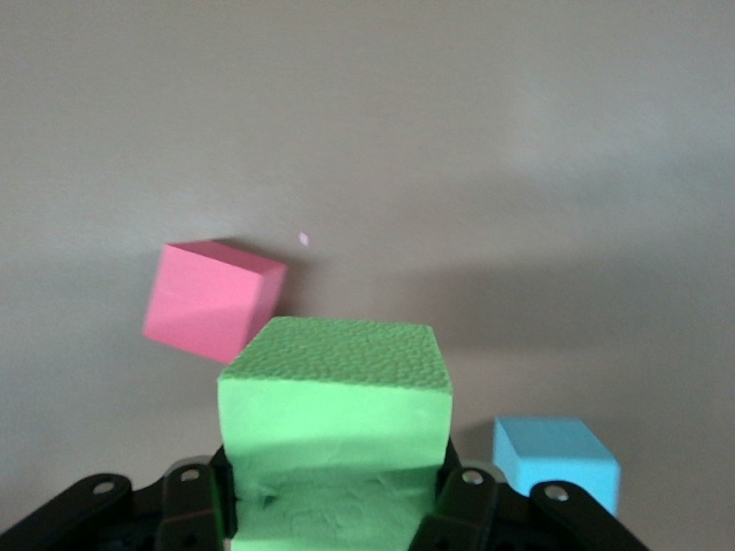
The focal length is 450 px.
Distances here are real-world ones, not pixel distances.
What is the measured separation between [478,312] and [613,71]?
0.183 metres

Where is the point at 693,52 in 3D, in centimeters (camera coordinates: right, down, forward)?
(20.9, -14.8, 28.7)

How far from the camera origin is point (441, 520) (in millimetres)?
90

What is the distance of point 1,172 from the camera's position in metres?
0.314

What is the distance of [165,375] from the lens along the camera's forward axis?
333mm

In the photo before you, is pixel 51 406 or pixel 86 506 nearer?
pixel 86 506

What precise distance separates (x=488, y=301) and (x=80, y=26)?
1.102 feet

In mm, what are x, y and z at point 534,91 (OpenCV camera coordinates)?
(109, -126, 294)

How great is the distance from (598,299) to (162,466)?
0.350 metres

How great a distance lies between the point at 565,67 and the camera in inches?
11.44

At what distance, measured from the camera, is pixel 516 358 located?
321mm

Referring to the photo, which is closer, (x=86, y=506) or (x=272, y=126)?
(x=86, y=506)

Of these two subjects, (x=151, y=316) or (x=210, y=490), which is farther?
(x=151, y=316)

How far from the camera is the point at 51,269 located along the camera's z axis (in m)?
0.323

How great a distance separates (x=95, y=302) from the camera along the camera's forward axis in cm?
32.6

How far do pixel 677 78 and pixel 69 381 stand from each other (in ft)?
1.577

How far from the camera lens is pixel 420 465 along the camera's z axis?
0.115 m

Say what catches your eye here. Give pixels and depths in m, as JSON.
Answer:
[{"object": "green block", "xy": [333, 408], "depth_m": 0.112}, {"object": "lone light blue block", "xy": [554, 464], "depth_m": 0.271}, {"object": "red block", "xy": [213, 300], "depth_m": 0.260}]
